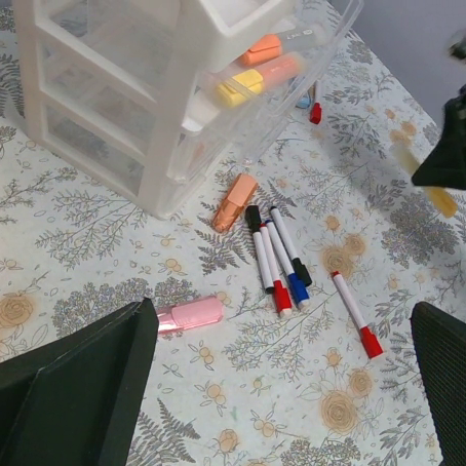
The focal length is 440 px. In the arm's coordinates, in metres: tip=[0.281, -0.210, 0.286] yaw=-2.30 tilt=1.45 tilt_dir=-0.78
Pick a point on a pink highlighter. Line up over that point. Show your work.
Pink highlighter: at (196, 313)
Spot straight below the gripper: (156, 437)
Offset right in the picture ≈ 0.018 m
Offset up in the picture ≈ 0.109 m
Picture right, in the arm's axes = (cos(yaw), sin(yaw)) = (cos(-2.30), sin(-2.30)) = (-0.666, -0.746)
Picture up, in the arm's axes = (-sin(yaw), cos(yaw)) = (0.746, -0.666)
Move = offset right × picture right + offset up × picture up = 0.018 × (-0.666, -0.746) + 0.109 × (0.746, -0.666) = (0.069, -0.086) m
Goal = tip + move = (0.281, -0.210) + (0.069, -0.086) = (0.350, -0.296) m
Distance to move = √(0.069² + (-0.086)²) = 0.110 m
Lined up before the move (within 0.02 m)? 0.110 ≥ 0.02, so no
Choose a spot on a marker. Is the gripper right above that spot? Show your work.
Marker: at (367, 338)
Spot straight below the gripper: (156, 437)
Offset right in the picture ≈ 0.208 m
Offset up in the picture ≈ 0.114 m
Picture right, in the arm's axes = (cos(yaw), sin(yaw)) = (cos(-2.30), sin(-2.30)) = (-0.666, -0.746)
Picture up, in the arm's axes = (-sin(yaw), cos(yaw)) = (0.746, -0.666)
Move = offset right × picture right + offset up × picture up = 0.208 × (-0.666, -0.746) + 0.114 × (0.746, -0.666) = (-0.053, -0.231) m
Goal = tip + move = (0.281, -0.210) + (-0.053, -0.231) = (0.228, -0.441) m
Distance to move = √((-0.053)² + (-0.231)²) = 0.237 m
Lined up (within 0.02 m)? 0.237 ≥ 0.02, so no
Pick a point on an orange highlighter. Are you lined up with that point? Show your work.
Orange highlighter: at (274, 72)
Spot straight below the gripper: (156, 437)
Offset right in the picture ≈ 0.035 m
Offset up in the picture ≈ 0.286 m
Picture right, in the arm's axes = (cos(yaw), sin(yaw)) = (cos(-2.30), sin(-2.30)) = (-0.666, -0.746)
Picture up, in the arm's axes = (-sin(yaw), cos(yaw)) = (0.746, -0.666)
Move = offset right × picture right + offset up × picture up = 0.035 × (-0.666, -0.746) + 0.286 × (0.746, -0.666) = (0.190, -0.217) m
Goal = tip + move = (0.281, -0.210) + (0.190, -0.217) = (0.471, -0.427) m
Distance to move = √(0.190² + (-0.217)²) = 0.288 m
Lined up (within 0.02 m)? 0.288 ≥ 0.02, so no
